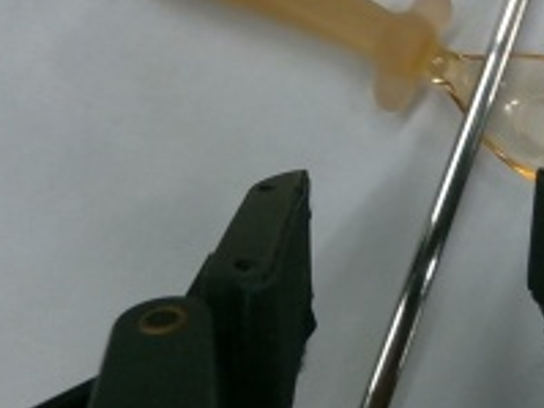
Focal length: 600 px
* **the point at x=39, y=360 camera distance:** 6.1in
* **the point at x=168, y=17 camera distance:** 5.7in
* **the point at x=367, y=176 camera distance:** 5.4in
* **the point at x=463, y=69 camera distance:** 5.1in
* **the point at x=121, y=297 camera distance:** 5.9in
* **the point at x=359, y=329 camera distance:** 5.4in
